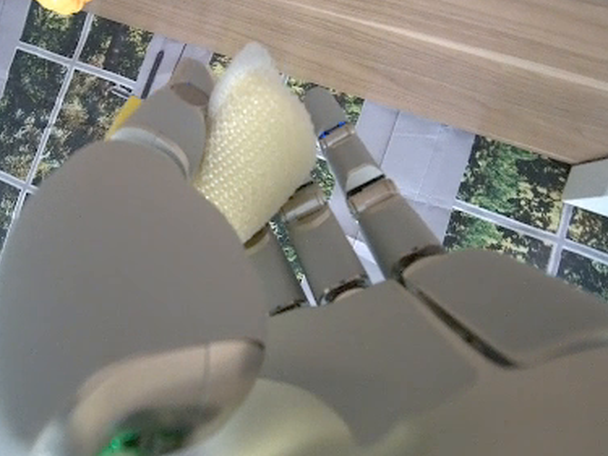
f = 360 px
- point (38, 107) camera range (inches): 20
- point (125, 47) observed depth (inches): 20
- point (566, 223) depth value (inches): 21
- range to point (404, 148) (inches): 21
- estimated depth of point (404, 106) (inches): 20
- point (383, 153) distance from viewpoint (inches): 20
